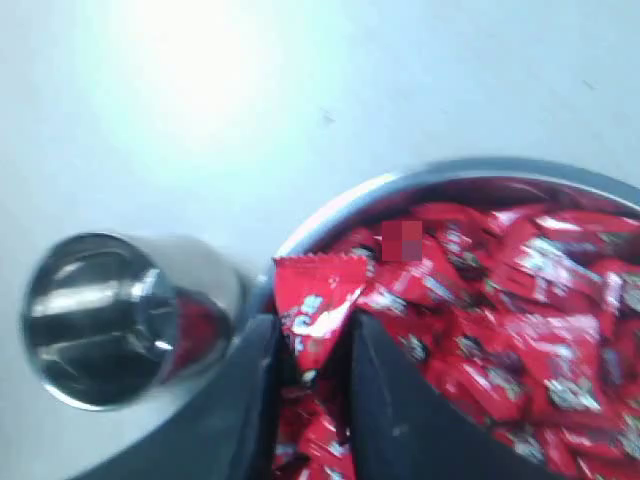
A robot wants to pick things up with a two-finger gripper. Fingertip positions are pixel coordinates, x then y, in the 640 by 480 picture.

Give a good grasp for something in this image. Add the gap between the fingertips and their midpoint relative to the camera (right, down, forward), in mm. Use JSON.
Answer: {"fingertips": [[135, 209], [169, 416]], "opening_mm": 89, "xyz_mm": [-71, 39, 213]}

